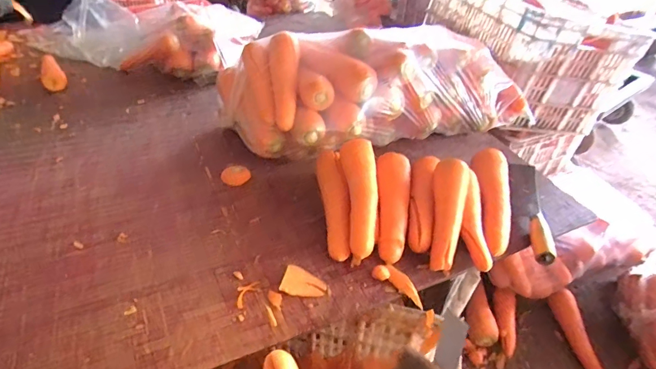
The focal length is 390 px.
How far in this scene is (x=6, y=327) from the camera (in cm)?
46.7

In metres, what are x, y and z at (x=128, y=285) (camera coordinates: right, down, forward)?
(-0.263, 0.133, 0.518)

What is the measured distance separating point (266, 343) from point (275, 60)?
0.460m

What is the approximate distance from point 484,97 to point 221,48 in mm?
632

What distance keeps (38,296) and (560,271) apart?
0.992 metres

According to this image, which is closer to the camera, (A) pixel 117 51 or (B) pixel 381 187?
(B) pixel 381 187

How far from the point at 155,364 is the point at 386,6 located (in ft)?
5.486

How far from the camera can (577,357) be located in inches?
33.45

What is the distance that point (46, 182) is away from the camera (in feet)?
2.149

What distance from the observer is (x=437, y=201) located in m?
0.638

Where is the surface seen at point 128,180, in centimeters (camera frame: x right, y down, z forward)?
(-34.6, -0.7, 68.3)

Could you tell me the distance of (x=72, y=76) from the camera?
3.001 feet

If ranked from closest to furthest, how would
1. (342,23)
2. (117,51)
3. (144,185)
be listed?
1. (144,185)
2. (117,51)
3. (342,23)

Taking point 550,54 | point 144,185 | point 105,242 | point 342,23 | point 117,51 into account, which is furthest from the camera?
point 342,23

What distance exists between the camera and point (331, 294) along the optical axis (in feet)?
1.779

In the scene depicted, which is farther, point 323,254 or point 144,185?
point 144,185

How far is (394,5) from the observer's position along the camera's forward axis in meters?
1.714

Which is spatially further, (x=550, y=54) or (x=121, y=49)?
(x=121, y=49)

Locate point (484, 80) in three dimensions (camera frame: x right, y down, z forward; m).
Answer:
(0.302, -0.200, 0.759)

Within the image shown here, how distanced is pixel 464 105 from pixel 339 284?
431 mm

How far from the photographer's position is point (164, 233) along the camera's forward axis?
23.46 inches

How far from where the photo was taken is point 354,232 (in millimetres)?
582

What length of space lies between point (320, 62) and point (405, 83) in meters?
0.153
